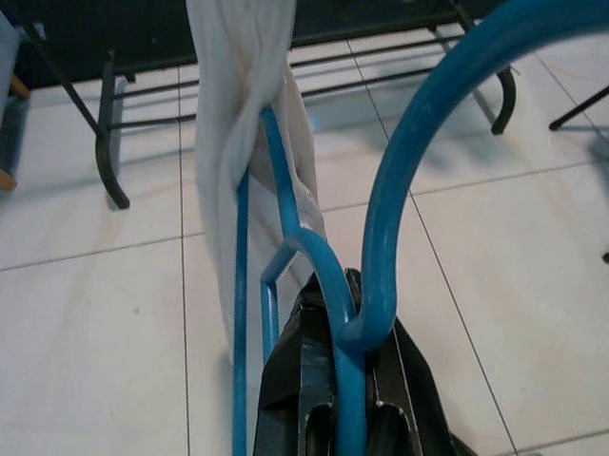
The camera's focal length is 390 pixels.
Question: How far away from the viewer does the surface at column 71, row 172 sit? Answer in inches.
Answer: 35.4 inches

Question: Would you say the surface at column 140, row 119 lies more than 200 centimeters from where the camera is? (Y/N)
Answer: N

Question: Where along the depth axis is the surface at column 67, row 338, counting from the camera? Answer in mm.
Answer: 705 millimeters

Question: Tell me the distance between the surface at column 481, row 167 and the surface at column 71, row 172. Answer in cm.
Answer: 96.1 centimeters

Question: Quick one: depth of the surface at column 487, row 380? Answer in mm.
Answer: 648 millimeters

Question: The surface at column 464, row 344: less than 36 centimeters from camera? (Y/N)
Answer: N

